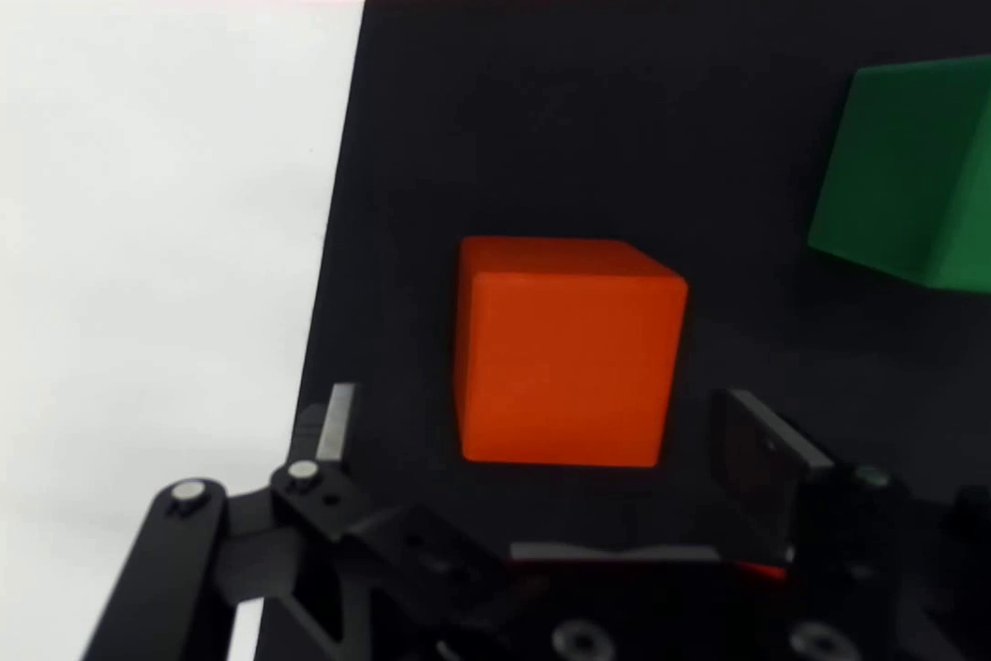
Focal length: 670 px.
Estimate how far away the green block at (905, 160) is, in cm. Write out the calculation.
True size ≈ 5.4 cm
Edges: (905, 63), (905, 280)
Size in the image = 280 − 63 = 217 px
Depth = focal length × true size ÷ size in the image = 670 × 5.4 ÷ 217 = 16.7 cm
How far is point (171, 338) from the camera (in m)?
0.229
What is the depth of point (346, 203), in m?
0.209
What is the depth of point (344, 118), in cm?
20.2
